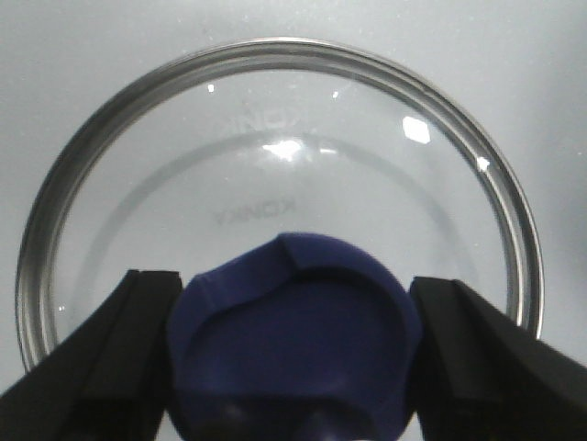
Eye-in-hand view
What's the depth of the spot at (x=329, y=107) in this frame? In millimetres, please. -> 184mm
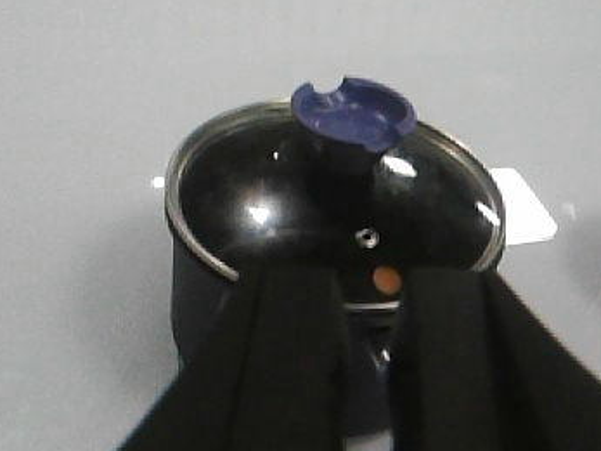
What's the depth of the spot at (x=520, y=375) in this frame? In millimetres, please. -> 88mm
